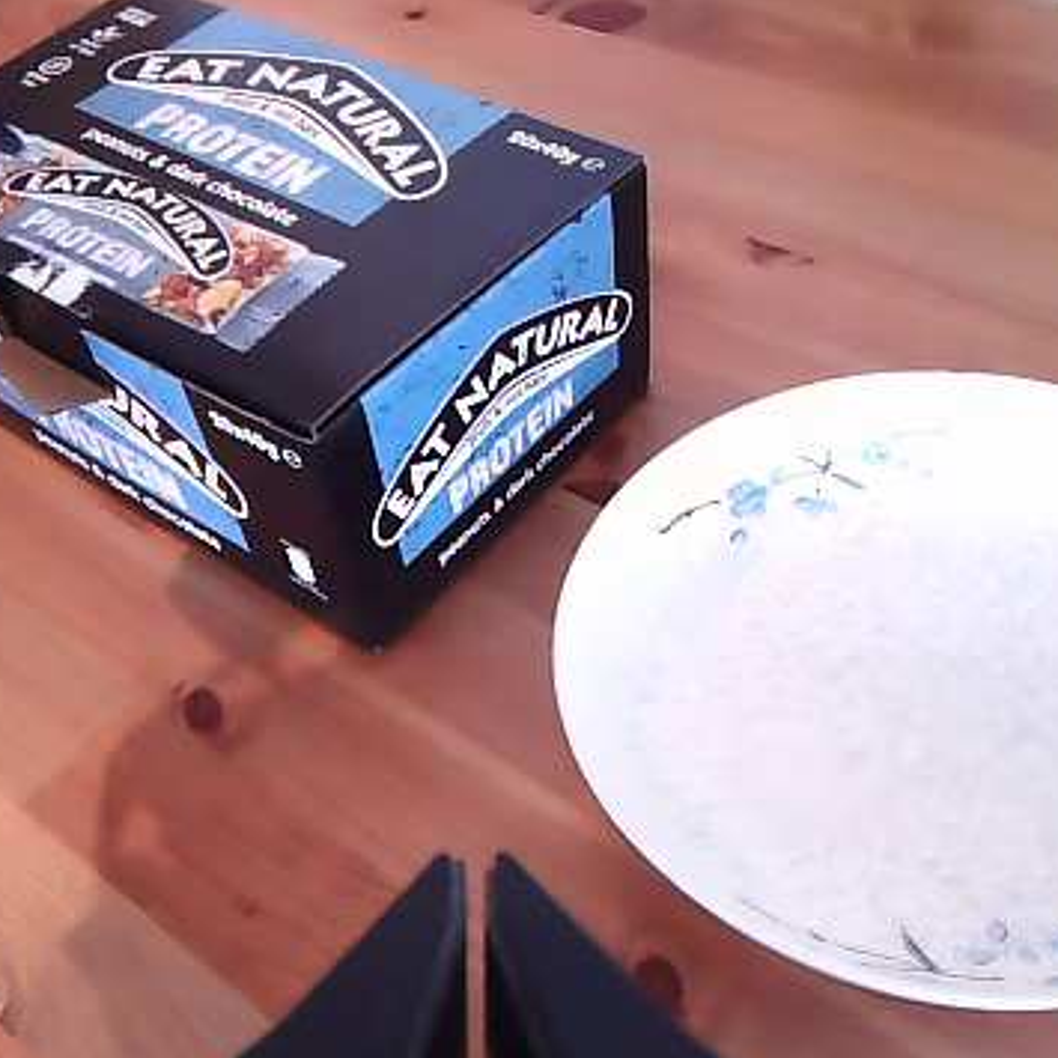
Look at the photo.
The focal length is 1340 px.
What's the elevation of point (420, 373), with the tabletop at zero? ~0.084 m
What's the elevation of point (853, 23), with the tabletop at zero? ~0.000 m
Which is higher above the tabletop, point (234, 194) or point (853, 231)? point (234, 194)
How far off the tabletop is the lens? ~0.318 m
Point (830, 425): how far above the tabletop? ~0.030 m
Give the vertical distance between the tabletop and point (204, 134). ~0.093 m
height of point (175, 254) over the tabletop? ~0.094 m
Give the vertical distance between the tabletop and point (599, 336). ~0.044 m
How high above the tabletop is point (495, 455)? ~0.036 m
